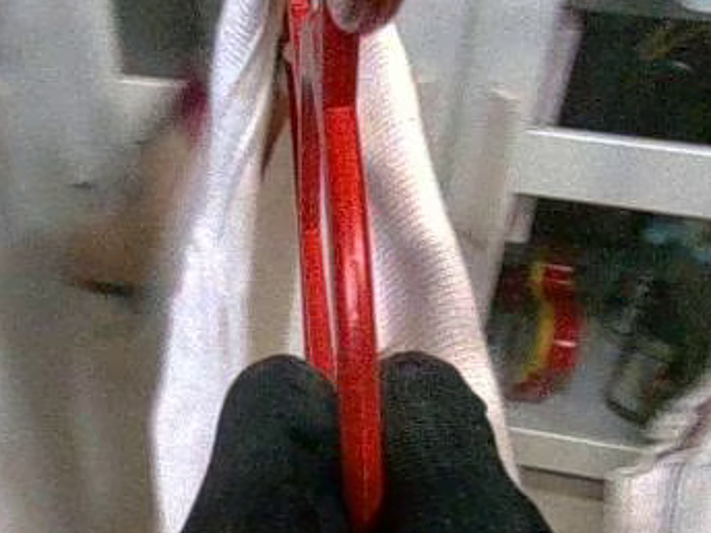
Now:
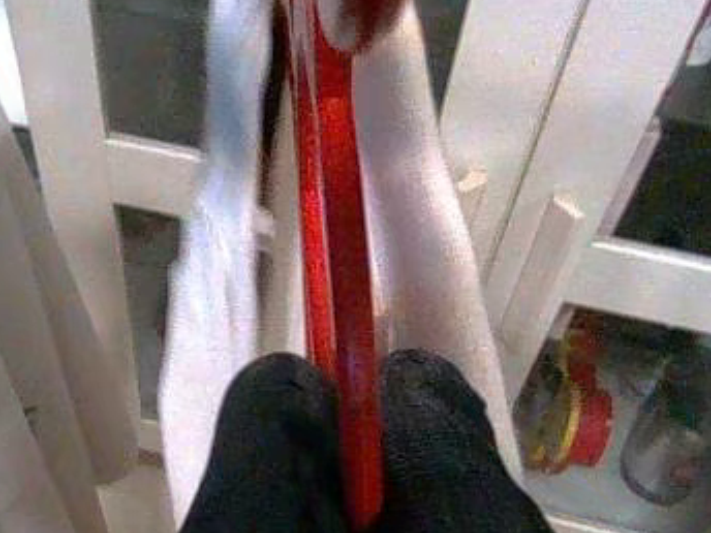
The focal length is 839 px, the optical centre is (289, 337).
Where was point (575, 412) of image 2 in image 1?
[547, 329]
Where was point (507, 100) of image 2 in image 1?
out of view
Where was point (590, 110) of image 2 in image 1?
[510, 1]
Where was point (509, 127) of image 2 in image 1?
[448, 23]
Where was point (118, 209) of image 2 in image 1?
[133, 150]
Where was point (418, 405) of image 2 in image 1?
on the gripper
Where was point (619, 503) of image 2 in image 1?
[598, 423]
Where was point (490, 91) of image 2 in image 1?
out of view
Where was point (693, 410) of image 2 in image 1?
[651, 315]
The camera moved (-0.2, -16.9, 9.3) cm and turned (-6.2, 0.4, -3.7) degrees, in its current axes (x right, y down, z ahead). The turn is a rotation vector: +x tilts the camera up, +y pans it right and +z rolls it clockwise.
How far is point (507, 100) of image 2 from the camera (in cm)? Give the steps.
In image 1: out of view, so can't triangulate
Estimated depth ≈ 50.6 cm
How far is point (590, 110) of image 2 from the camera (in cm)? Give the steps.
In image 1: (510, 1)
Lens distortion: small
Without the rotation = (510, 1) rotated by (6.2, -0.4, 3.7) degrees = (540, -93)
Disparity in y = -93 − 110 = -203 px
Pixels from centre = -93 − 337 = -430 px
Depth = (focal length × move down − pixels from centre × move ahead) ÷ disparity = (839 × (-16.9) − (-430) × 9.3) ÷ (-203) = (-14179.1 − (-3999)) ÷ (-203) = -10180.1 ÷ (-203) = 50.1 cm
